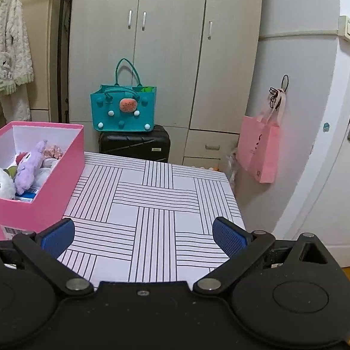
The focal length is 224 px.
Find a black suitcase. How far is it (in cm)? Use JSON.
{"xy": [135, 143], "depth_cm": 107.1}
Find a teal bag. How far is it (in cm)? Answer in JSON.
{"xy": [123, 109], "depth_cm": 98.5}
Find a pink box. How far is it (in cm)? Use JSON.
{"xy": [26, 210], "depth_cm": 26.0}
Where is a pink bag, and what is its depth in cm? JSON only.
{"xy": [260, 150], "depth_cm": 92.6}
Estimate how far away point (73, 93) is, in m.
1.141
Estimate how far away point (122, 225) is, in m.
0.395
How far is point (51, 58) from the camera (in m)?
1.152
